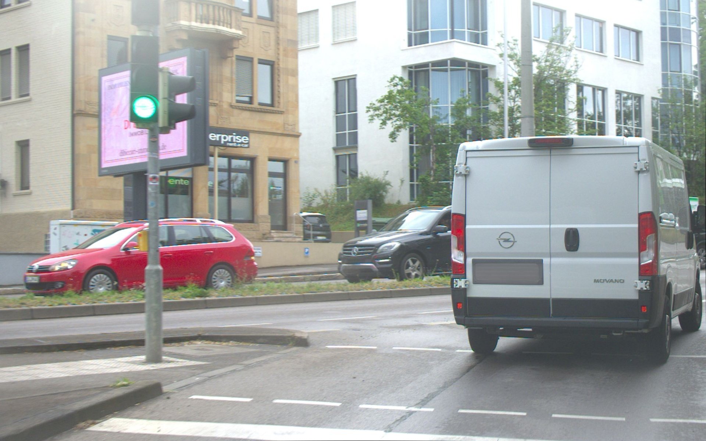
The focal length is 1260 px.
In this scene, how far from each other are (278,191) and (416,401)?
37528mm

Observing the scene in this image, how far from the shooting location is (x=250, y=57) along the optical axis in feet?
152

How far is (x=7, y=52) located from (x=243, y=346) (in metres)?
34.2

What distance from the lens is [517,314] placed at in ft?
38.8

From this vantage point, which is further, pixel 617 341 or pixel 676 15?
pixel 676 15

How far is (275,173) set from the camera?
46835 millimetres

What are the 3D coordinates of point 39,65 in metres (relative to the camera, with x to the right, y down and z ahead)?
(-10.71, -5.14, 43.39)

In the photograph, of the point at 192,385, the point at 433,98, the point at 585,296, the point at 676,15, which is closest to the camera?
the point at 192,385

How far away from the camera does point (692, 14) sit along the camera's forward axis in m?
69.6

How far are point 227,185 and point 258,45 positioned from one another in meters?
5.83

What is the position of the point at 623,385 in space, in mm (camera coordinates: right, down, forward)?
(2417, 1493, 11182)

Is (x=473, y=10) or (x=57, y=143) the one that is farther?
(x=473, y=10)

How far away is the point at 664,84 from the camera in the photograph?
2623 inches

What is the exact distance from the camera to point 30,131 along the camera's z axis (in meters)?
43.5

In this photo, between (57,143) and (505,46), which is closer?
(57,143)

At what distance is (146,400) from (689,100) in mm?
59143

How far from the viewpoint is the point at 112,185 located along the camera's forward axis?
41.5 m

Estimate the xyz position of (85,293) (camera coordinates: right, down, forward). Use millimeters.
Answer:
(-4231, 1222, 20138)

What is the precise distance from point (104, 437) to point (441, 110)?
49.1 m

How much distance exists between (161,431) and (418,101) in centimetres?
4446

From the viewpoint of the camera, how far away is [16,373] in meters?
10.7

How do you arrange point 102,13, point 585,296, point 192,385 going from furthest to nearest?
point 102,13 > point 585,296 > point 192,385

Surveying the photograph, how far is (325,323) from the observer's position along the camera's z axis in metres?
16.3
